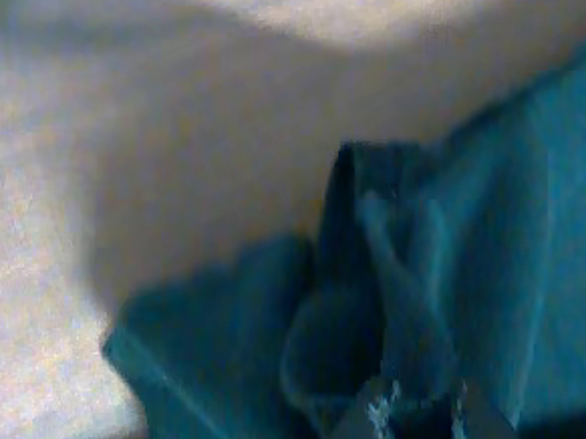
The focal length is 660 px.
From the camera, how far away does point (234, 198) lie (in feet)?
0.86

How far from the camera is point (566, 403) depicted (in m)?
0.26

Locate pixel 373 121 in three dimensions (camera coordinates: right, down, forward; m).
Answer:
(0.033, -0.040, 0.267)

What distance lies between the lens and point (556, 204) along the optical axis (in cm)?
26.4

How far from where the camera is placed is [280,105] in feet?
0.87

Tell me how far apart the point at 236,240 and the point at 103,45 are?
0.09 metres

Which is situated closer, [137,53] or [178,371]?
[178,371]

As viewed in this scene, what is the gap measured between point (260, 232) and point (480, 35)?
0.13 metres

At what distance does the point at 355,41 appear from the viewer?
10.52 inches

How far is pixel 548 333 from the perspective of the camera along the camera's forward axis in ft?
0.86

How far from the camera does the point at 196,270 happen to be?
25.9 cm

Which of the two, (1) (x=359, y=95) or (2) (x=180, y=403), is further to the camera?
(1) (x=359, y=95)

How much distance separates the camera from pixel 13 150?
0.26 meters

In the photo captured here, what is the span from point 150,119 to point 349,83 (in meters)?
0.08

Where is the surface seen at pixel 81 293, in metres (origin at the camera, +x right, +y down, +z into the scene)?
(-0.074, 0.026, 0.256)

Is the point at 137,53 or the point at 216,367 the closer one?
the point at 216,367

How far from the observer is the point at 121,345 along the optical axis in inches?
9.78

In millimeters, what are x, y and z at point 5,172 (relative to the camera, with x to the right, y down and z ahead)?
(-100, -17, 255)

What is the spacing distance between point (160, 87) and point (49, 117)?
0.131 feet

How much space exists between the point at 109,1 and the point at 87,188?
7.1 cm
